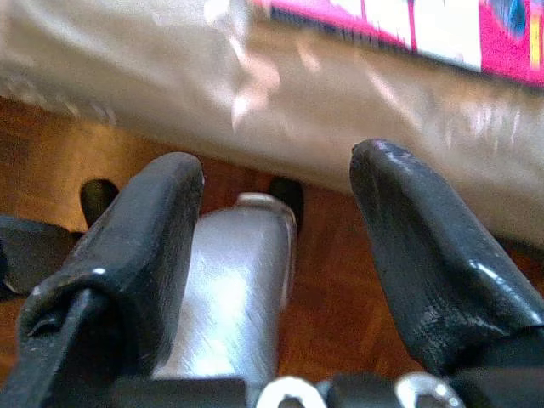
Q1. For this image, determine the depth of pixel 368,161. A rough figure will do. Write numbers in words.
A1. nine centimetres

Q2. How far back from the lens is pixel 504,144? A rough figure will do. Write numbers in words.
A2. twenty-three centimetres

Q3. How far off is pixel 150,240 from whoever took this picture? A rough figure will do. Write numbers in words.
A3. six centimetres

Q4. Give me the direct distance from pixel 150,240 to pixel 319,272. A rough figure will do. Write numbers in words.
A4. sixty-eight centimetres

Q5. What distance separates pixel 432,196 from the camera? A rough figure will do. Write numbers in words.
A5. six centimetres

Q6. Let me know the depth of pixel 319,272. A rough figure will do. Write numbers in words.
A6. seventy-two centimetres

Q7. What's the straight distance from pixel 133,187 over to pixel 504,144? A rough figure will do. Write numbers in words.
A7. twenty-five centimetres

